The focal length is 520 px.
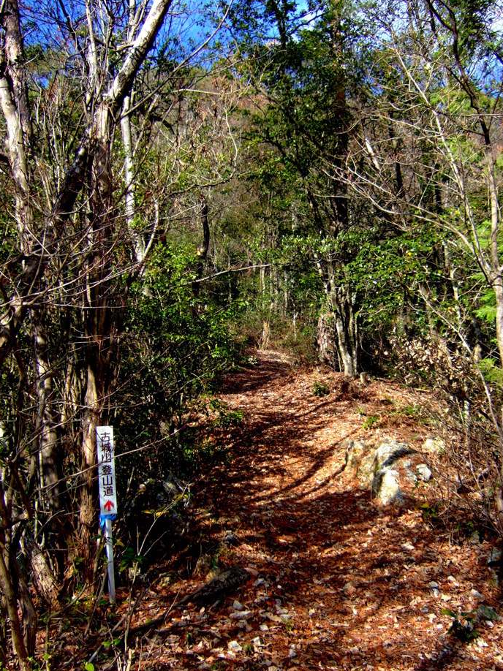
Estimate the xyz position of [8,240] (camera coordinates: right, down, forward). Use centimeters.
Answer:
(-198, -77, 433)

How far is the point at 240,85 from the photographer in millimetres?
9304

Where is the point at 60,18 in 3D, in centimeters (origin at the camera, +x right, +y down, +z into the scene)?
(-215, -357, 605)

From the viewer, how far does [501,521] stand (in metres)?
4.54

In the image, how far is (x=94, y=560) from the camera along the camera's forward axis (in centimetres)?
412

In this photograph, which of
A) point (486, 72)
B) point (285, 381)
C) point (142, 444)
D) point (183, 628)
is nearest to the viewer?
point (183, 628)

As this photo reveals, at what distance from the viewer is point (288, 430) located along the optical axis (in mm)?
9500

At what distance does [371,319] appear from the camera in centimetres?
1009

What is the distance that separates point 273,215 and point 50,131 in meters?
9.07

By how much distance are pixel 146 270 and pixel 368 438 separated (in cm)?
437

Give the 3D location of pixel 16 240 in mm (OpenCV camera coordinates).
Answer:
(-1909, -774, 4324)

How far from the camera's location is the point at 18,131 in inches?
171

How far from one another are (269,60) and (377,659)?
1056 centimetres

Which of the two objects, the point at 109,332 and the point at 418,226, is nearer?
the point at 109,332

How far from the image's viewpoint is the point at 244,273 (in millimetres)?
19751

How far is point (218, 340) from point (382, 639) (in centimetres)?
368

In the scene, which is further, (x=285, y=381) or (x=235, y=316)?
(x=285, y=381)

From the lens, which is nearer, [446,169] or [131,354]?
[131,354]

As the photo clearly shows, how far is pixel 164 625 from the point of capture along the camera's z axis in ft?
13.0

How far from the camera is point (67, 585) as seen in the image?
4.12 meters

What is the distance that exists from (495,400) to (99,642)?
4.28 metres

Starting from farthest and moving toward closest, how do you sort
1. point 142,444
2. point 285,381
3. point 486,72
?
point 285,381, point 486,72, point 142,444

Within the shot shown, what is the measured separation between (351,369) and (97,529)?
27.8ft
